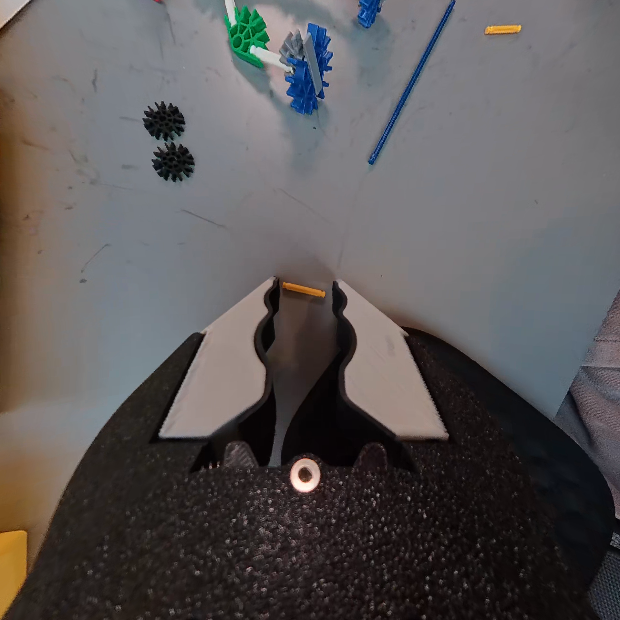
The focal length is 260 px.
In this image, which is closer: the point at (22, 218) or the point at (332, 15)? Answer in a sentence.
The point at (22, 218) and the point at (332, 15) differ in depth, and the closer of them is the point at (22, 218).
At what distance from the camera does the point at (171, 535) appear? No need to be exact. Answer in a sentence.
The range from the camera to the point at (171, 535) is 0.04m.
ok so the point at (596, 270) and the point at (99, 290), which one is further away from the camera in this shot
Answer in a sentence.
Between the point at (596, 270) and the point at (99, 290), the one lying at greater depth is the point at (596, 270).
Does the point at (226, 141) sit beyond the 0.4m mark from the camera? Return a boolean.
false
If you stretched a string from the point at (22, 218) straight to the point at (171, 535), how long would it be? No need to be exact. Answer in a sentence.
As the crow flies, the point at (22, 218) to the point at (171, 535) is 0.19m.
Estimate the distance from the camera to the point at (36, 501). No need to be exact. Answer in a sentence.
From where the picture was taken, the point at (36, 501) is about 0.13m away.
